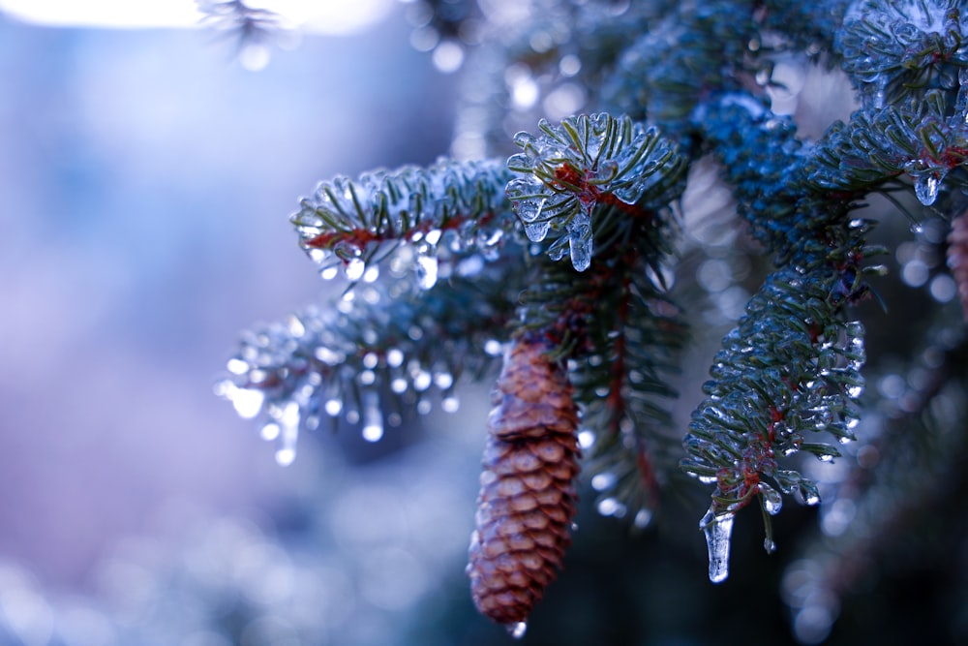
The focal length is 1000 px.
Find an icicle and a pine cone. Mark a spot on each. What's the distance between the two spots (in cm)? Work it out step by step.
Icicle: pixel (717, 542), depth ≈ 32.0 cm
Pine cone: pixel (525, 485), depth ≈ 33.9 cm
Gap across the image ≈ 6.2 cm
Depth gap = 33.9 − 32.0 = 1.9 cm
Distance = √(gap across the image² + depth gap²) = √(6.2² + 1.9²) = 6.5 cm
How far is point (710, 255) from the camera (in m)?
0.546
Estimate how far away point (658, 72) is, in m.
0.378
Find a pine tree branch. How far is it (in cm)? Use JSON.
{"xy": [374, 353], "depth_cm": 39.4}
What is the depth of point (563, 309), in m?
0.356
